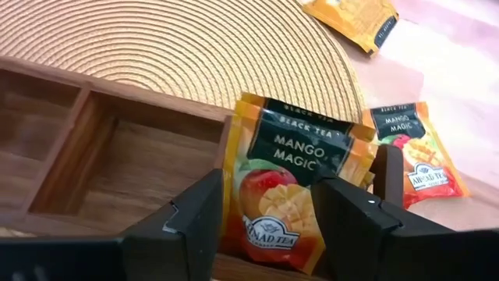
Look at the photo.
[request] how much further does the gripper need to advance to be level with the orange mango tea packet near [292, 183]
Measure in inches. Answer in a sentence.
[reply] The fingertips would draw even with the orange mango tea packet near [292, 183] after a forward move of 0.3 in.
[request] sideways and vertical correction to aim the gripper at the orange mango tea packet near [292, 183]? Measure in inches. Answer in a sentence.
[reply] The in-plane displacement between the gripper axis and the orange mango tea packet near [292, 183] amounts to 0.4 in right and 0.2 in down.
